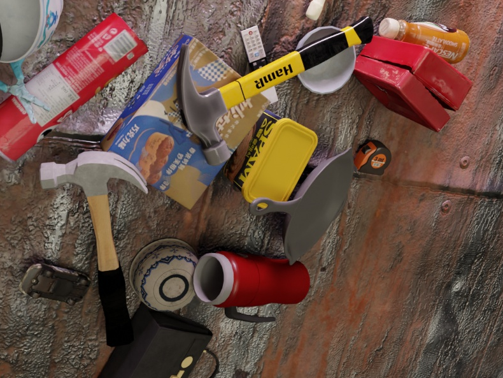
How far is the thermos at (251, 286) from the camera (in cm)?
94.0
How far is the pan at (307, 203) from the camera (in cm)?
89.9
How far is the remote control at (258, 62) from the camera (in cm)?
90.4
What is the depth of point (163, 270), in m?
0.893
